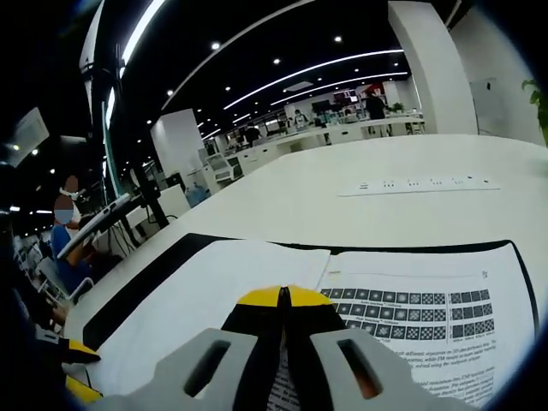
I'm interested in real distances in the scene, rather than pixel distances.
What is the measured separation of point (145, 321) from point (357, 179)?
38.4 centimetres

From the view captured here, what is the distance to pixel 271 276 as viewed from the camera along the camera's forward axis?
148 mm

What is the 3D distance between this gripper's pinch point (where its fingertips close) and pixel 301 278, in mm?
17

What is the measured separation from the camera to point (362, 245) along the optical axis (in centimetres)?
15.5

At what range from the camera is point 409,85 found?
12.727ft

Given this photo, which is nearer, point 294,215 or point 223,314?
point 223,314

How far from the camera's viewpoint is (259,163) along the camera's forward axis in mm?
2539

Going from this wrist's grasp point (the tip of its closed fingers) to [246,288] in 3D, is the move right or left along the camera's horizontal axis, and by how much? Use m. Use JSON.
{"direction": "left", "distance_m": 0.034}

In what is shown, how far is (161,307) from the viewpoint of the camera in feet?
0.47

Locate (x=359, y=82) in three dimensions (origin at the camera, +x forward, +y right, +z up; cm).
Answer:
(474.6, 273.5, 448.1)

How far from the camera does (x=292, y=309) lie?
7.9cm

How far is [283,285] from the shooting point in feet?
0.44

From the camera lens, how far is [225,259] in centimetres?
20.1

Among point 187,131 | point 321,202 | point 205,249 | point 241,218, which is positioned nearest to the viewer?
point 205,249

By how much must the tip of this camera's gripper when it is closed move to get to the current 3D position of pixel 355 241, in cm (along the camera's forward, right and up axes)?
(3.8, 6.8, 3.1)

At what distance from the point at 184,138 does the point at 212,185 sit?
6.383 feet

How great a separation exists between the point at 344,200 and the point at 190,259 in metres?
0.23

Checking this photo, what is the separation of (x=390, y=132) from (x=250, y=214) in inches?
181.56

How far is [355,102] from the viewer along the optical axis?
3.88 metres

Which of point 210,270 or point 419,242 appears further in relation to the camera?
point 210,270

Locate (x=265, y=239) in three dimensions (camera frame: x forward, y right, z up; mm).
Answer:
(222, -19, -36)

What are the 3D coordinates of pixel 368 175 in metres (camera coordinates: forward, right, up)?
(0.312, 0.166, 0.067)

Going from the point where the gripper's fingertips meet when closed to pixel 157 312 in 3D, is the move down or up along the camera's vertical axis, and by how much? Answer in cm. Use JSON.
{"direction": "down", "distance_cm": 4.7}

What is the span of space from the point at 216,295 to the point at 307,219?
14.6cm

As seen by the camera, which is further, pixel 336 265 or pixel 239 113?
pixel 239 113

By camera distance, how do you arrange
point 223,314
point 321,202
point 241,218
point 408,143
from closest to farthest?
1. point 223,314
2. point 321,202
3. point 241,218
4. point 408,143

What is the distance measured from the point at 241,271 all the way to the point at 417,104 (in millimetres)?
7128
